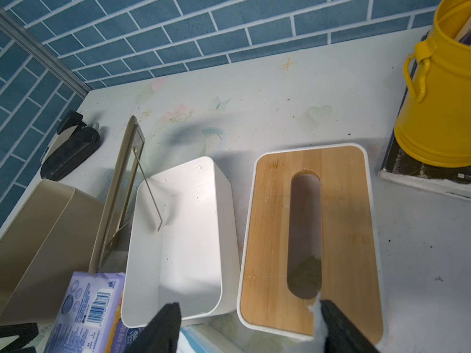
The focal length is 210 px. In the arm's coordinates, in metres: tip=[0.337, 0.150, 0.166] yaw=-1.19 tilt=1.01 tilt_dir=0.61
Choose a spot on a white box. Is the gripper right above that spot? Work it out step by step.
White box: at (186, 230)
Going straight down, the gripper lands at: (283, 313)
Gap right in the picture: about -0.148 m
Gap up in the picture: about 0.103 m
Picture right, in the arm's axes = (cos(yaw), sin(yaw)) = (cos(-1.19), sin(-1.19)) = (0.372, -0.928)
Picture up, in the arm's axes = (-sin(yaw), cos(yaw)) = (0.928, 0.372)
Move = gap right * picture right + gap up * picture up = -0.148 * (0.372, -0.928) + 0.103 * (0.928, 0.372) = (0.041, 0.176) m
New position = tip + move = (0.337, 0.150) + (0.041, 0.176) = (0.378, 0.326) m
Distance to move = sqrt(0.041^2 + 0.176^2) = 0.181 m
Lined up (within 0.02 m)? 0.181 >= 0.02, so no
